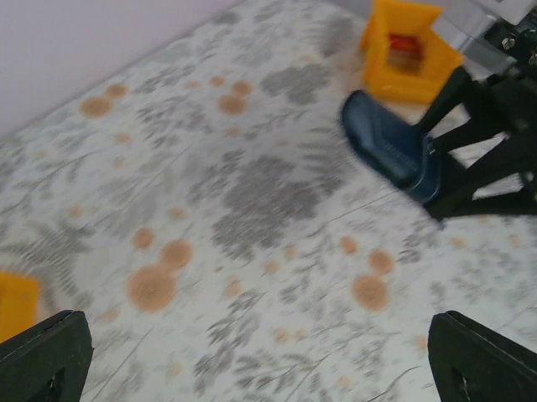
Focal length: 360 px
[request] The dark navy bifold card holder: how long (cm)? Round it. Digits only.
[reply] 8
[request] How much distance separates the camera from the dark navy bifold card holder (cm)? Round it. Digits only.
[reply] 24
